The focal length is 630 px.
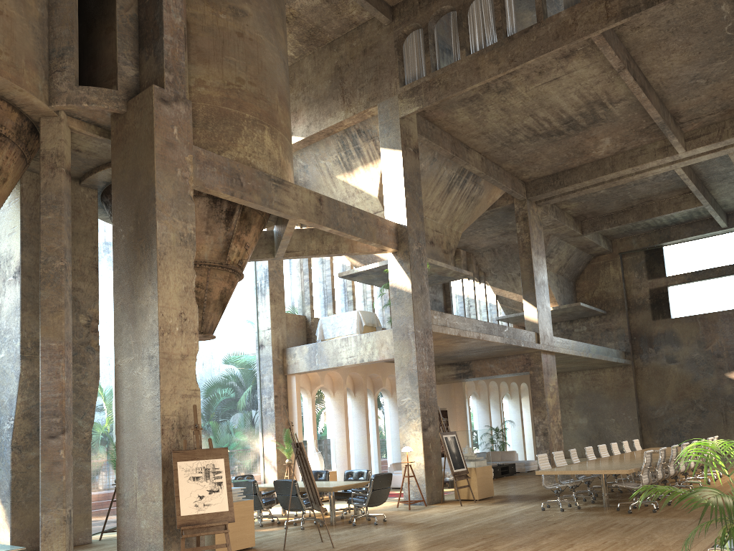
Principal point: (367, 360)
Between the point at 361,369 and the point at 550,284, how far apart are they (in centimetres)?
1107

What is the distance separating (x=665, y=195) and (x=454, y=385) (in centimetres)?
1010

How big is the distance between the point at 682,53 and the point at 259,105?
30.4 feet

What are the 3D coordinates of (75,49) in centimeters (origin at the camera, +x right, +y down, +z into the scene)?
(-408, -436, 882)

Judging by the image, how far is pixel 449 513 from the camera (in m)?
12.1

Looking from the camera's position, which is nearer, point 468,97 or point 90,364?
point 90,364

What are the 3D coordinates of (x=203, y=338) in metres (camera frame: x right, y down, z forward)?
(-3.20, -0.44, 12.35)

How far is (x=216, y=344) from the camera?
59332 millimetres

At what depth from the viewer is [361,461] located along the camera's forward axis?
62.6 feet

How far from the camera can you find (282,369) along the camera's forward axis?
16986 millimetres

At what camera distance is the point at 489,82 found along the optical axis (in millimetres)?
14352

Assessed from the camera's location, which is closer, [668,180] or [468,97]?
[468,97]

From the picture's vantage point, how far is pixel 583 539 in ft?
27.9

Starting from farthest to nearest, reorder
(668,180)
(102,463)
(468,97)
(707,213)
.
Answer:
1. (102,463)
2. (707,213)
3. (668,180)
4. (468,97)

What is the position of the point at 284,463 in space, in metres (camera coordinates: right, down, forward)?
(-2.19, 2.70, 16.64)

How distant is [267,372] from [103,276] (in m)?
35.7

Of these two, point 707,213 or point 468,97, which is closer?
point 468,97

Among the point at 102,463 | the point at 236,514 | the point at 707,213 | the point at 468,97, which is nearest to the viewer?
the point at 236,514

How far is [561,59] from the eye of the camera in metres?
13.6

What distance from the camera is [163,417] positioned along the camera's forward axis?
8.06 meters

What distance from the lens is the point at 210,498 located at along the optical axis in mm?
7766

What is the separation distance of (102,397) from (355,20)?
3481cm

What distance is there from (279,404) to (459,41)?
9.66 meters
